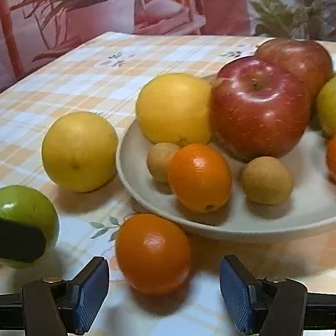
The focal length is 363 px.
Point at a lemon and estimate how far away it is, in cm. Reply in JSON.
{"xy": [80, 150], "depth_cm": 22.7}
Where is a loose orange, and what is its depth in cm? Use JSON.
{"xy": [152, 252], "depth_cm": 15.9}
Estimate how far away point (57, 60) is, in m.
0.579
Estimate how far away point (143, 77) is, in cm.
41.4
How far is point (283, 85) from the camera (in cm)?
19.4
